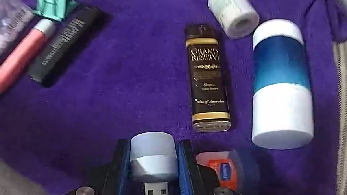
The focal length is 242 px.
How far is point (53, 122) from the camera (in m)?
0.159
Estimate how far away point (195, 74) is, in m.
0.153
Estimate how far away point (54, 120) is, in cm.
16.0
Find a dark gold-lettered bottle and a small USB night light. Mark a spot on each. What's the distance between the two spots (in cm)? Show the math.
Dark gold-lettered bottle: pixel (208, 80), depth ≈ 15.0 cm
Small USB night light: pixel (152, 160), depth ≈ 10.7 cm
Difference across the image ≈ 5.1 cm
Depth difference = 15.0 − 10.7 = 4.3 cm
Distance = √(difference across the image² + depth difference²) = √(5.1² + 4.3²) = 6.7 cm
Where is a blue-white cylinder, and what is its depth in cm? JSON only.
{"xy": [281, 85], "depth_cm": 11.6}
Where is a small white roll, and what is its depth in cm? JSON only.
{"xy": [233, 11], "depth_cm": 15.6}
